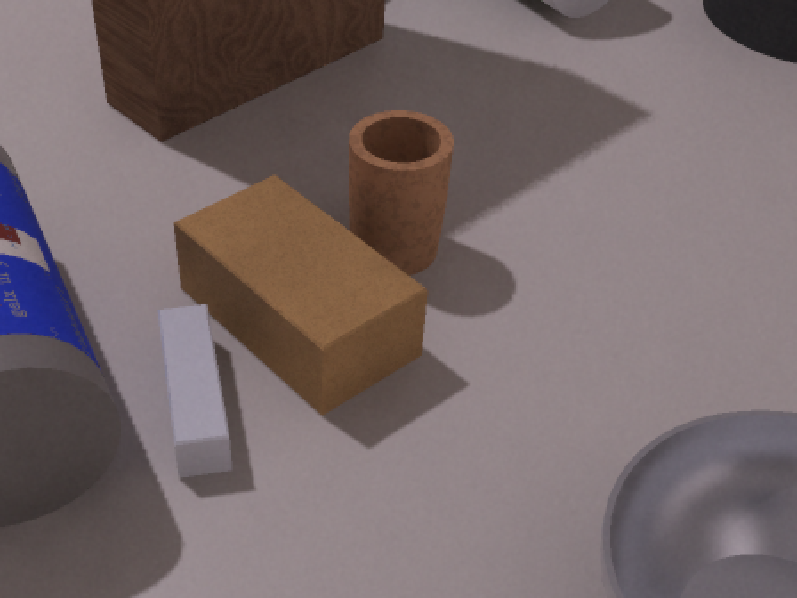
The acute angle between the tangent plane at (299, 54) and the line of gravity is 0°.
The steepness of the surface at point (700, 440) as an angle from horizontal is 79°.
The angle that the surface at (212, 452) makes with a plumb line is 0°.
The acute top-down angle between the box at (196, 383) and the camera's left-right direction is 77°.
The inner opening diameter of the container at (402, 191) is 1.1 inches.
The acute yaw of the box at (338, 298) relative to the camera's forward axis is 45°.
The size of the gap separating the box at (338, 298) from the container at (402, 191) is 0.6 inches.
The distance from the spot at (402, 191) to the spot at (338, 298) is 2.1 inches.
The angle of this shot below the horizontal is 42°.
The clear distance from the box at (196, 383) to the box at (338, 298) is 0.3 inches.
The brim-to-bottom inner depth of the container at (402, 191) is 1.8 inches.
